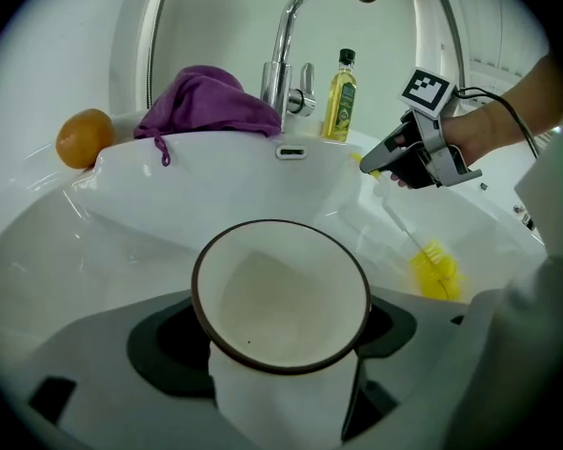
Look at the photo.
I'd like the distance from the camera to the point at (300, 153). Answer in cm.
~19.5 cm

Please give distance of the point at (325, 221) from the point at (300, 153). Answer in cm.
~13.7 cm

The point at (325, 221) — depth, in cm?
~27.2 cm

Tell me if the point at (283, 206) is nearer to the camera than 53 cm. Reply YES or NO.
YES

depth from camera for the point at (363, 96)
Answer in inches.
~18.3 in

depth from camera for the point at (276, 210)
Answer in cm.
~21.1 cm

